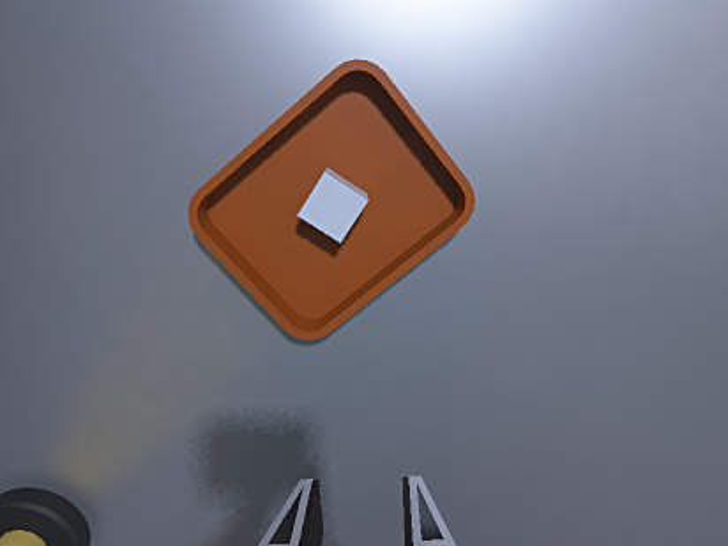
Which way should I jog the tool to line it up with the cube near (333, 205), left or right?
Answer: left
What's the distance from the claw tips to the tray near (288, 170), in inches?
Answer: 11.1
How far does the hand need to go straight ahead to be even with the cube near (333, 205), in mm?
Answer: 238
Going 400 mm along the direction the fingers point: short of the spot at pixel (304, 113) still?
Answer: No.
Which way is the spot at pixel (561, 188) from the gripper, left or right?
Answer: right
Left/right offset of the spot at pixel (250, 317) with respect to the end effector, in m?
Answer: left by 0.097
